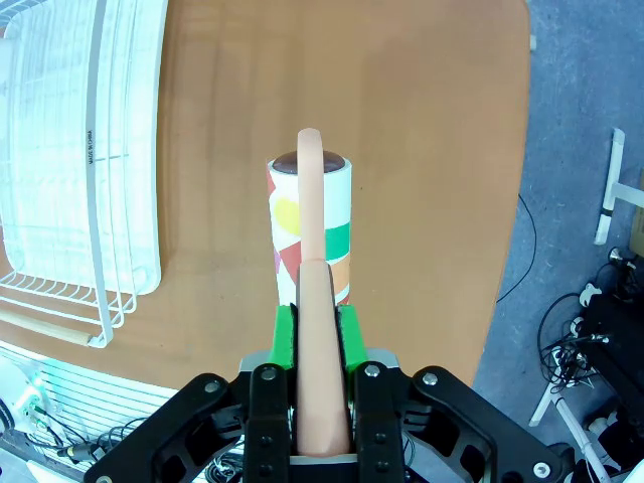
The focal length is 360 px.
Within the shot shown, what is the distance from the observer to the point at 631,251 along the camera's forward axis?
112.5cm

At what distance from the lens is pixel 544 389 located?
131.0 centimetres

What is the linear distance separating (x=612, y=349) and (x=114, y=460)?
5.028 feet

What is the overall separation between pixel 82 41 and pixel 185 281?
345 millimetres

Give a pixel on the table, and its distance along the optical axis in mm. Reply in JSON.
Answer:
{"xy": [423, 151], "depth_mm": 387}

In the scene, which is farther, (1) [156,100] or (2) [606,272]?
(2) [606,272]

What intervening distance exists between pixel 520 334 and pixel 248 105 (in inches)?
51.72

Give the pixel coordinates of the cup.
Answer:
[337, 206]

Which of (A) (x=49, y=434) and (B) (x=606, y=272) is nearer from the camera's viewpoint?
(A) (x=49, y=434)

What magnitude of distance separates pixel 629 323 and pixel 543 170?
0.658 m

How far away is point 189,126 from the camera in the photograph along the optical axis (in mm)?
385

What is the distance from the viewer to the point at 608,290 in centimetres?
116.8

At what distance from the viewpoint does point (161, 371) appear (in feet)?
1.660

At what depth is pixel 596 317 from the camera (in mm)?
1142

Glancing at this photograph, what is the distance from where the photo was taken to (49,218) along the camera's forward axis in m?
0.420

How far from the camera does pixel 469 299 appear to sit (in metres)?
0.435

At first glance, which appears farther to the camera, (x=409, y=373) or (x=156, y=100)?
(x=409, y=373)

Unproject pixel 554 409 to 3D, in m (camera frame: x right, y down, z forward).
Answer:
(1.116, 0.771, 1.381)

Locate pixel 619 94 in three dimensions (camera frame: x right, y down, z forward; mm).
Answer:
(1115, -580, 948)
